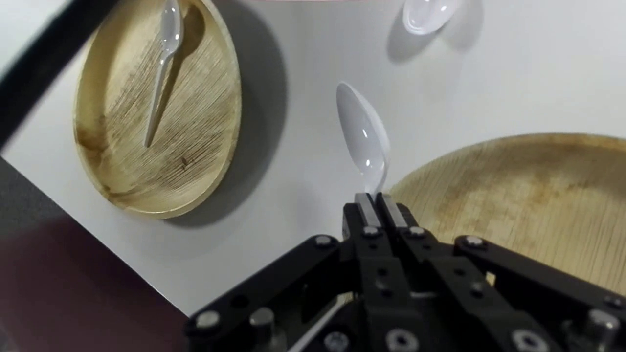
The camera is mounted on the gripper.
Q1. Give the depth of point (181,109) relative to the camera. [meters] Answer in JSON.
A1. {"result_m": 0.363}

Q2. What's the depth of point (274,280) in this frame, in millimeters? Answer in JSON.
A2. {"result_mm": 98}

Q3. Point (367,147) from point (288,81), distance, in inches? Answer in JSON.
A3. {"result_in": 6.4}

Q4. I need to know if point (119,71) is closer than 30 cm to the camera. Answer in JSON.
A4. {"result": false}

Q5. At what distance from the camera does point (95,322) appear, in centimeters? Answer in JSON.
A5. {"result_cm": 50.1}

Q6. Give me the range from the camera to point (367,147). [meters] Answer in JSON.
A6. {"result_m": 0.174}

